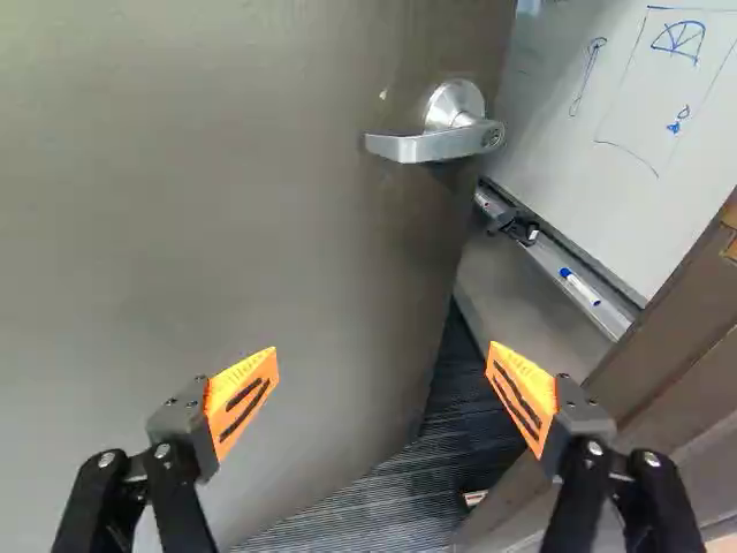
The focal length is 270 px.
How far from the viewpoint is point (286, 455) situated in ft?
1.942

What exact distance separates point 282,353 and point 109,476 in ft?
1.035

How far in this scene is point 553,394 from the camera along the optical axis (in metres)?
0.130

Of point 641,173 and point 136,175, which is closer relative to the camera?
point 136,175

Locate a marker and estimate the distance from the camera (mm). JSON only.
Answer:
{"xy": [582, 286], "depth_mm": 614}

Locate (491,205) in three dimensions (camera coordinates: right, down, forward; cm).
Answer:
(38.8, -28.9, 94.4)

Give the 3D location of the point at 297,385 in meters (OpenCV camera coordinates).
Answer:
(-0.136, 0.162, 0.468)

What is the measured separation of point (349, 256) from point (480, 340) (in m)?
1.101

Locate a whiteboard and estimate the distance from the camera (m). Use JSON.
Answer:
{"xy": [632, 115], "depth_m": 0.501}

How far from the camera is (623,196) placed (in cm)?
53.8

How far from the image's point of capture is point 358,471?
865 mm

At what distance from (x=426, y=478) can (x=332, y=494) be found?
0.309 metres

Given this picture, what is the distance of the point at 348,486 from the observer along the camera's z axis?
34.85 inches

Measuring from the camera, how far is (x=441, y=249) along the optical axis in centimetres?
43.6

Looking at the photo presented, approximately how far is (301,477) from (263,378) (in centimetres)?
67.5

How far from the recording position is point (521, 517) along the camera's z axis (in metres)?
0.410

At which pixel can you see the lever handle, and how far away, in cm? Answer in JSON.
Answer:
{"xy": [443, 139], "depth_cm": 24.9}

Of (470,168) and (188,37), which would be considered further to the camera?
(470,168)

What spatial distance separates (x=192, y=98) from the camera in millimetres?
201

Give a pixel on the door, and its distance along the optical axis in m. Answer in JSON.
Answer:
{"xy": [230, 230], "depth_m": 0.271}

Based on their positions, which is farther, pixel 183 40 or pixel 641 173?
pixel 641 173
